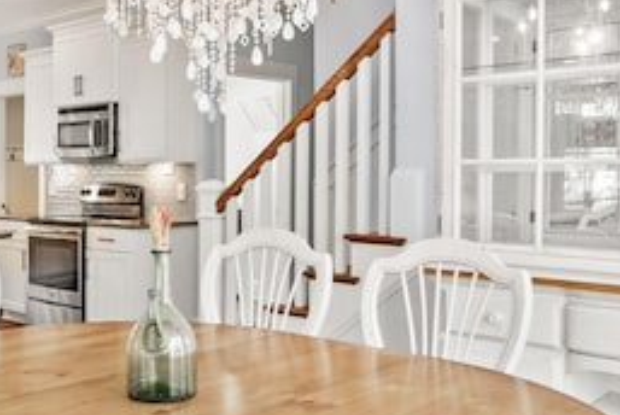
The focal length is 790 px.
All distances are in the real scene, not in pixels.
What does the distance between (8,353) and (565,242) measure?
1.93 meters

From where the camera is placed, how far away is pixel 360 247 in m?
3.30

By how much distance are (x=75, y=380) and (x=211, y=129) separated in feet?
14.0

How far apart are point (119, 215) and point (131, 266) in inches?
32.8

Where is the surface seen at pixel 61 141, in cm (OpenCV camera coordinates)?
(-195, -52, 591)

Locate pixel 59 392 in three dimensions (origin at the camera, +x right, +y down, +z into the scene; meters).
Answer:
(-0.52, 0.38, 1.55)

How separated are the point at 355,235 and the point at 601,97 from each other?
1048 millimetres

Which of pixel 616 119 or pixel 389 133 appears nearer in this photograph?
pixel 616 119

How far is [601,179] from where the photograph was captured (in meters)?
2.86

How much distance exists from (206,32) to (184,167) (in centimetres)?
371

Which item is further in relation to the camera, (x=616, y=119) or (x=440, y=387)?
(x=616, y=119)

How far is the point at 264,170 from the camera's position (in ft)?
12.6

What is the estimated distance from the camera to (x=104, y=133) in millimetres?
5646

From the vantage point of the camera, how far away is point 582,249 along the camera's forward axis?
113 inches

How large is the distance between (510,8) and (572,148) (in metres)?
0.56

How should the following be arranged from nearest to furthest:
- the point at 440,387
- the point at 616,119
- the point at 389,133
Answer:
the point at 440,387 < the point at 616,119 < the point at 389,133

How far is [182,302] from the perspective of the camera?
5.30m

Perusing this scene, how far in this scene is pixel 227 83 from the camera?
596 centimetres

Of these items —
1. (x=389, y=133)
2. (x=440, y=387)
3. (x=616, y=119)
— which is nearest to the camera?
(x=440, y=387)

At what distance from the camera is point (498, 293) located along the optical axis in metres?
2.85

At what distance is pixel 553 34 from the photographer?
2919 mm

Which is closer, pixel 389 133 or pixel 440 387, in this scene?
pixel 440 387

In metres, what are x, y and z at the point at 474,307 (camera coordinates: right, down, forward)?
(0.55, 0.35, 2.89)
